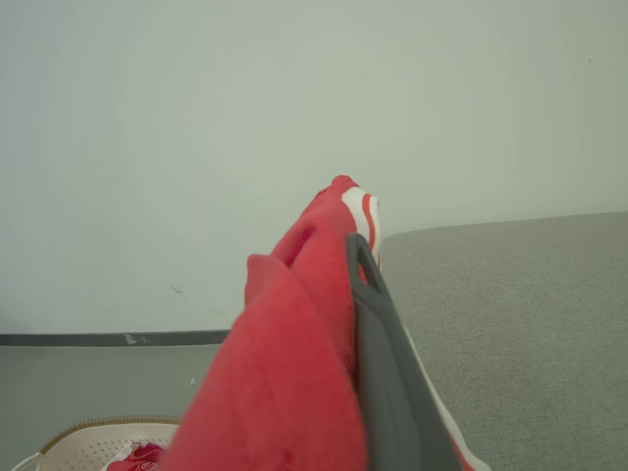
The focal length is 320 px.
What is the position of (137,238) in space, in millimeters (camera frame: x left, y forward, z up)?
(391, 728, -7)

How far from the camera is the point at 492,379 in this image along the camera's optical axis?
0.265 m

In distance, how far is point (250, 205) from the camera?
0.640 meters

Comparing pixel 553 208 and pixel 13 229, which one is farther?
pixel 13 229

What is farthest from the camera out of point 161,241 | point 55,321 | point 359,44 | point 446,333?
point 55,321

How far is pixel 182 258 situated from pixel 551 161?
0.735 metres

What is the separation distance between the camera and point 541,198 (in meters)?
0.532

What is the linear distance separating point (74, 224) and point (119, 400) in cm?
41.5

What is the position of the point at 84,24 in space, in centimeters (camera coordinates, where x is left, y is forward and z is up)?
(36.9, 51.3, 33.9)

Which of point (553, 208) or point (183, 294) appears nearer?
point (553, 208)

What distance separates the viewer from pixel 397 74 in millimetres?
478

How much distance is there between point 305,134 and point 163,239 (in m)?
0.399

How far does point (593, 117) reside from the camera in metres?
0.454

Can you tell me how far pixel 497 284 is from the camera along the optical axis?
0.362 meters

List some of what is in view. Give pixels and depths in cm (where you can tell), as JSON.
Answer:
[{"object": "basket", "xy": [96, 438], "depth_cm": 53.3}, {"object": "red fabric", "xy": [299, 341]}]

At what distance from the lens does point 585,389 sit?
0.775 feet

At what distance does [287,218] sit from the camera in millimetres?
640

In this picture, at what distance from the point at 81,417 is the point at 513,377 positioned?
868 millimetres
